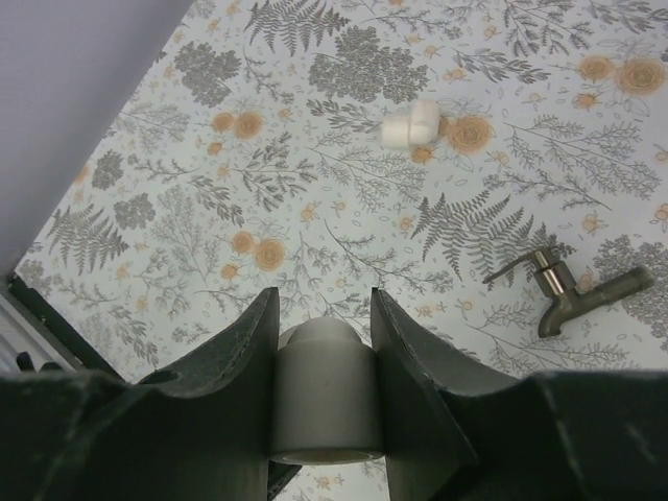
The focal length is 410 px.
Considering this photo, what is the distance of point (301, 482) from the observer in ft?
1.376

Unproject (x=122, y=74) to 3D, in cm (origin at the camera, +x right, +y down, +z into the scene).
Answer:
(-33.9, -28.7, 65.6)

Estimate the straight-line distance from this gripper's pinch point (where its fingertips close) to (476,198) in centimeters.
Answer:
33.0

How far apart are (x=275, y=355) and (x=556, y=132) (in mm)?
419

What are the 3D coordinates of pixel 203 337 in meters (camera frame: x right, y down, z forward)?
(-0.155, 0.103, 0.491)

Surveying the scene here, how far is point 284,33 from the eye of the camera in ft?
1.825

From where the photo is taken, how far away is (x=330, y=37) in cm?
53.3

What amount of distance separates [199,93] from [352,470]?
51.9cm

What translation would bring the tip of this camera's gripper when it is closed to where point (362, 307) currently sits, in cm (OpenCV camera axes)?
(3.5, 4.2, 29.2)

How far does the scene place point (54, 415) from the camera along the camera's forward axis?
32 millimetres

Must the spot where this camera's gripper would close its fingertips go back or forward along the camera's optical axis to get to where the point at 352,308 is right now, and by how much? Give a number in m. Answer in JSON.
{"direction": "forward", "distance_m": 0.295}

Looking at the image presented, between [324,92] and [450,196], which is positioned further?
[324,92]

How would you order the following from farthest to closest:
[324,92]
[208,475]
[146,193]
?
[146,193] → [324,92] → [208,475]

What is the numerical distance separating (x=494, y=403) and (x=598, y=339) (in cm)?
40.1

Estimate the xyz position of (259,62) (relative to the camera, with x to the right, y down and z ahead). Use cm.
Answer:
(-10.0, -26.0, 55.8)

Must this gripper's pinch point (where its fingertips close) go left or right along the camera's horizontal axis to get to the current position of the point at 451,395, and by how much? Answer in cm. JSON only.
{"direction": "right", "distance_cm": 1.9}

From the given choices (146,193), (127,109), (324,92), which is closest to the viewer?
(324,92)

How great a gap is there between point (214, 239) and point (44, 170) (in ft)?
1.111

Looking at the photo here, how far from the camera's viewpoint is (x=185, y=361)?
85mm

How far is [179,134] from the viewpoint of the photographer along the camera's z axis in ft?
1.876

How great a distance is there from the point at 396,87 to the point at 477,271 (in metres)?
0.241

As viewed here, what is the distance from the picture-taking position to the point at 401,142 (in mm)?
444

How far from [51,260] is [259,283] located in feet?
1.118

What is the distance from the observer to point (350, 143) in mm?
490

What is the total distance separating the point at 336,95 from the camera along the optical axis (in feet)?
1.674

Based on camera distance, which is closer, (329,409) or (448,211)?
(329,409)

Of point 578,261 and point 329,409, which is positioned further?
point 578,261
